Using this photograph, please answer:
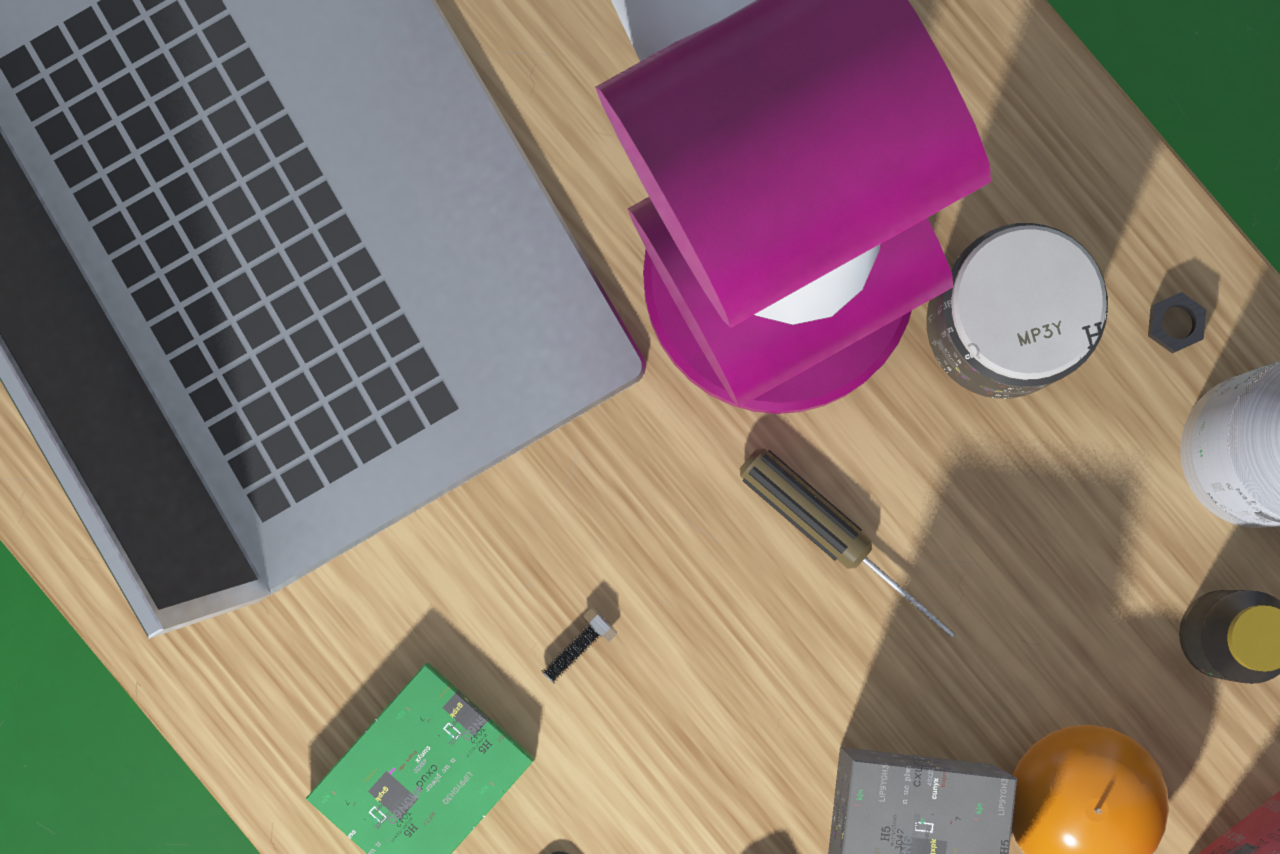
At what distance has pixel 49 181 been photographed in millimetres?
1748

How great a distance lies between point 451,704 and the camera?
172.2 cm

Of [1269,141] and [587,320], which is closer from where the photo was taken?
[587,320]

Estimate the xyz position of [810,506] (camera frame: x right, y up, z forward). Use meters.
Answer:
(0.083, -0.039, 1.732)

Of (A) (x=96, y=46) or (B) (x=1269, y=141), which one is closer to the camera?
(A) (x=96, y=46)

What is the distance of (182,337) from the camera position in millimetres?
1744

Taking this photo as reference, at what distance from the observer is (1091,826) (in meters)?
1.673

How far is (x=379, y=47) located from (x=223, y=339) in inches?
6.41

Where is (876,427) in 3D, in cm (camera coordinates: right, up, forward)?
(11.6, 0.0, 175.2)

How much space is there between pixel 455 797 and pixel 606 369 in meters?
0.221

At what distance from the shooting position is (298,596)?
1.751 metres

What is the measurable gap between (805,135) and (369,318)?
526 mm

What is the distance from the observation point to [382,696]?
5.737 feet

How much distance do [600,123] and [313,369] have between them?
18.7 cm

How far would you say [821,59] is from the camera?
1.258 metres

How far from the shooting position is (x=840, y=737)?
5.729ft

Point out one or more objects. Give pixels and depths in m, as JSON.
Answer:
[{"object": "laptop", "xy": [274, 282], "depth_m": 1.745}, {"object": "screwdriver", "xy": [817, 518], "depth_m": 1.732}]
